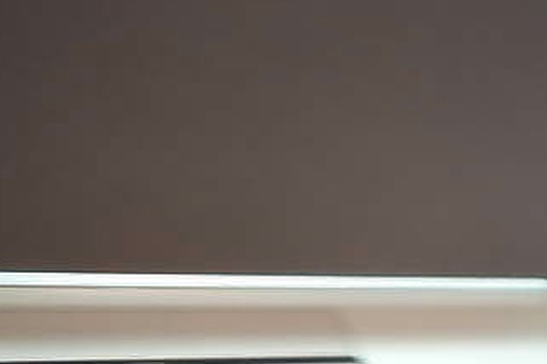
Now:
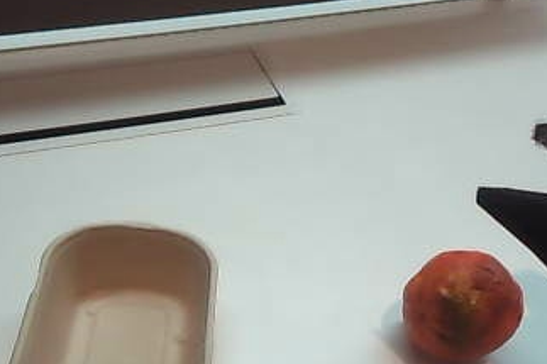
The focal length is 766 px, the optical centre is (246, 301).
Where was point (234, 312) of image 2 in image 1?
out of view
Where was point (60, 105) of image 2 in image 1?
[155, 340]
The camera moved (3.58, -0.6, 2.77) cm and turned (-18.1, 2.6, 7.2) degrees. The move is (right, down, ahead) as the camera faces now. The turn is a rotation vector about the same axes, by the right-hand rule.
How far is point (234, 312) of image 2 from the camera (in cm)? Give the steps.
Match in image 1: out of view, so can't triangulate
Depth ≈ 53.5 cm
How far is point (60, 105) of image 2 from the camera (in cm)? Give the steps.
Match in image 1: (155, 340)
Lens distortion: small
With the camera's turn undone = (155, 340) rotated by (18.1, -2.6, -7.2) degrees = (106, 107)
Disparity in x = 106 − 60 = 46 px
Pixels from centre = 106 − 246 = -140 px
Depth = (focal length × move right − pixels from centre × move ahead) / disparity = (766 × 3.58 − (-140) × 2.77) / 46 = (2742.28 − (-387.8)) / 46 = 3130.08 / 46 = 68.0 cm
